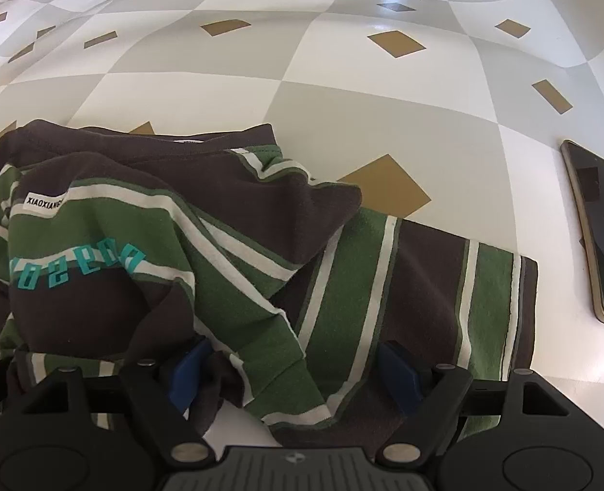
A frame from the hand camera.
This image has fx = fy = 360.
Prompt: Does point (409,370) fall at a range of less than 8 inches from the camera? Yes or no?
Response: Yes.

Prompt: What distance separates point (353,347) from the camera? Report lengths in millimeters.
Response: It's about 163 millimeters away.

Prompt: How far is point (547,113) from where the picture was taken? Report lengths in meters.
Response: That's 0.266 meters.

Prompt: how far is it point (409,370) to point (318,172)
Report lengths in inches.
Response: Close to 5.7 inches.

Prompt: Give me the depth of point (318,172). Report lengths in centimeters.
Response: Roughly 21.8 centimeters from the viewpoint.

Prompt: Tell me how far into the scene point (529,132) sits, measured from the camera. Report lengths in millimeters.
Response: 247 millimeters or so.

